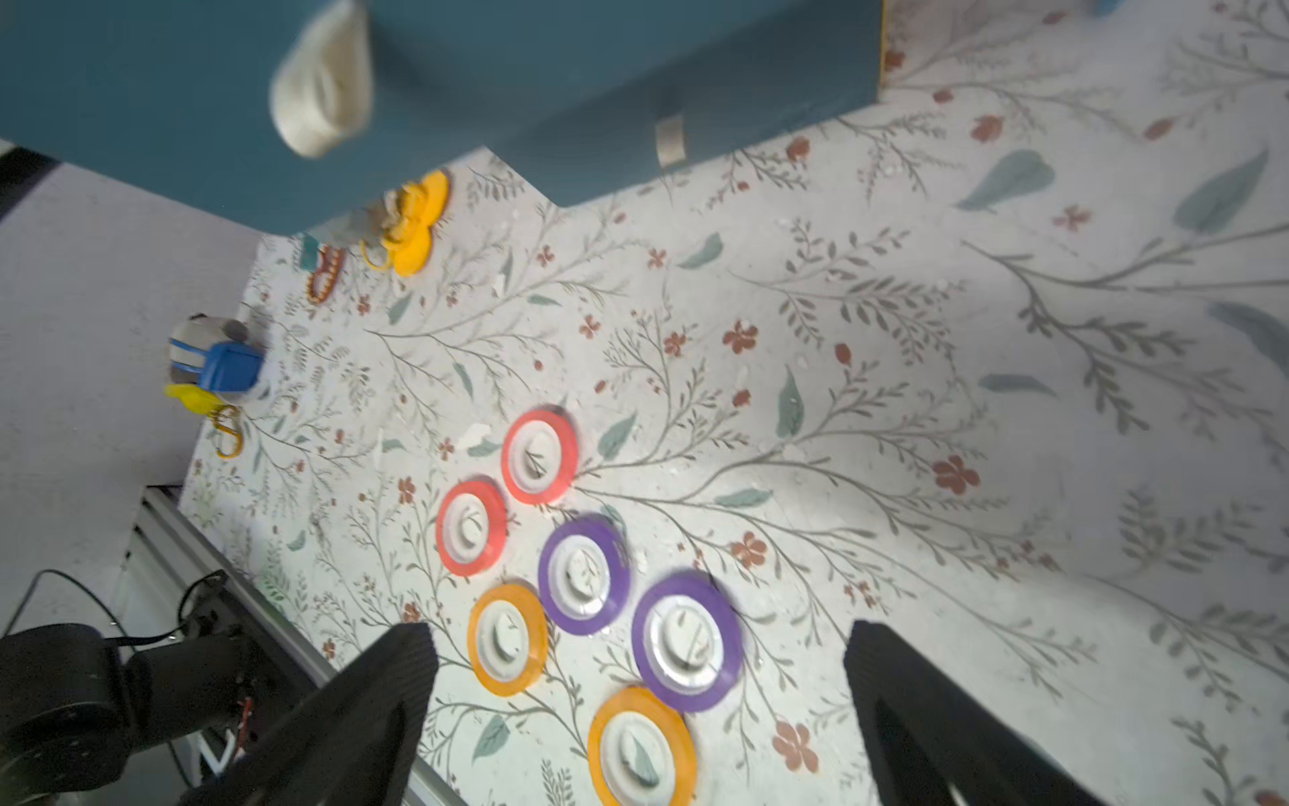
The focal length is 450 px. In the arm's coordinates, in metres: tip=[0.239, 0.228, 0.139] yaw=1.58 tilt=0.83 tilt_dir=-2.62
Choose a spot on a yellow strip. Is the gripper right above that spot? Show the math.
Yellow strip: at (517, 594)
Going straight down, the gripper lands at: (776, 578)
Gap right in the image ≈ -0.148 m
Gap up in the image ≈ -0.018 m
Image right, in the arm's axes = (cos(yaw), sin(yaw)) = (cos(1.58), sin(1.58)) = (-0.009, 1.000)
Image up, in the arm's axes = (-sin(yaw), cos(yaw)) = (-1.000, -0.009)
Move = gap right × image right + gap up × image up = -0.148 × (-0.009, 1.000) + (-0.018) × (-1.000, -0.009) = (0.019, -0.148) m
Target = tip + move = (0.239, 0.228) + (0.019, -0.148) = (0.258, 0.080) m
Length of the move = √(0.019² + (-0.148)²) = 0.149 m
Lined up (within 0.02 m)? 0.149 ≥ 0.02, so no
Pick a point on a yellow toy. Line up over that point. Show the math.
Yellow toy: at (423, 199)
Going straight down, the gripper lands at: (776, 578)
Gap right in the image ≈ -0.259 m
Gap up in the image ≈ 0.255 m
Image right, in the arm's axes = (cos(yaw), sin(yaw)) = (cos(1.58), sin(1.58)) = (-0.009, 1.000)
Image up, in the arm's axes = (-sin(yaw), cos(yaw)) = (-1.000, -0.009)
Move = gap right × image right + gap up × image up = -0.259 × (-0.009, 1.000) + 0.255 × (-1.000, -0.009) = (-0.253, -0.261) m
Target = tip + move = (0.239, 0.228) + (-0.253, -0.261) = (-0.014, -0.033) m
Length of the move = √((-0.253)² + (-0.261)²) = 0.363 m
Lined up before the move (within 0.02 m)? 0.363 ≥ 0.02, so no
